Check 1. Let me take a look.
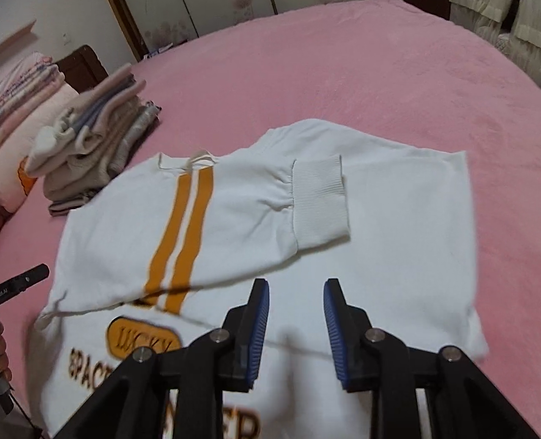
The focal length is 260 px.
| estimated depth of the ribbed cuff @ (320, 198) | 22 cm |
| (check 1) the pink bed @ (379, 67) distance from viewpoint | 34 cm |
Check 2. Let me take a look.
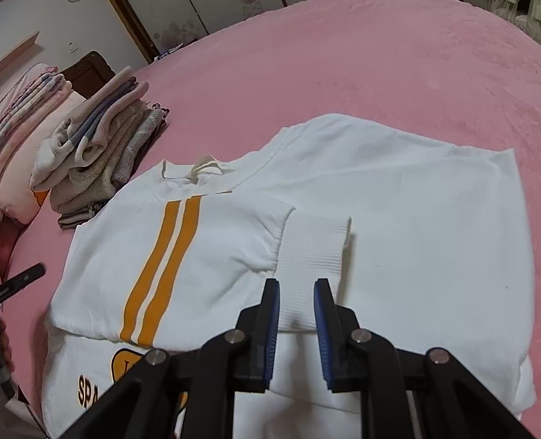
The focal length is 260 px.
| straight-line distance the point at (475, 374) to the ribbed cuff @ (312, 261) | 12 cm |
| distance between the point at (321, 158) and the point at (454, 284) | 14 cm |
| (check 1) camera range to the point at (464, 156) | 18 cm |
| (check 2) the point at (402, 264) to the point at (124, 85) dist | 51 cm |
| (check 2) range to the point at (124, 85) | 38 cm |
